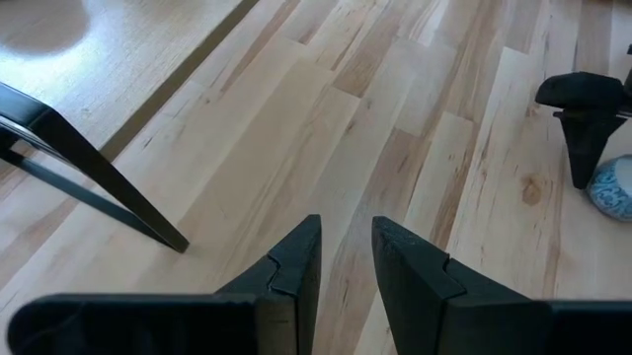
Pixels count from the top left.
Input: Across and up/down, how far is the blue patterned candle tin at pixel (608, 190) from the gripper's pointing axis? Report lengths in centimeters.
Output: 26.3 right / 5.5 down
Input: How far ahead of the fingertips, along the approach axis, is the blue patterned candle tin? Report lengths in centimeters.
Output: 18.2
